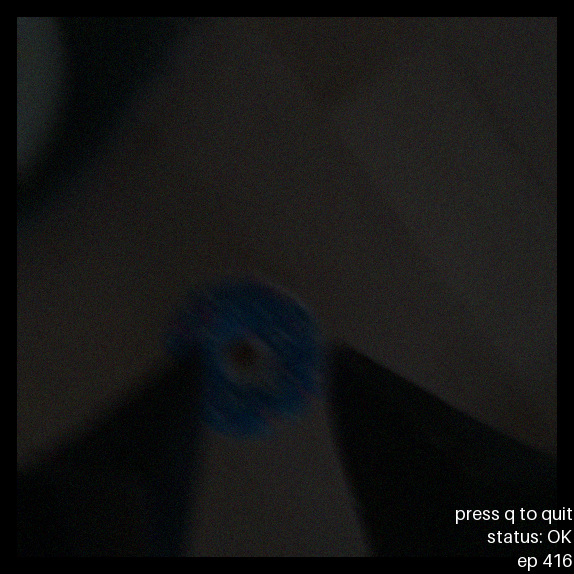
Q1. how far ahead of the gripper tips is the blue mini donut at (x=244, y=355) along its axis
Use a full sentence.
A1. For the fingertips to be even with the blue mini donut at (x=244, y=355), the arm must advance 3 centimetres.

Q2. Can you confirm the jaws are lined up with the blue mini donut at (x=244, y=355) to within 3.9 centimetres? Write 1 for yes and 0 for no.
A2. 1

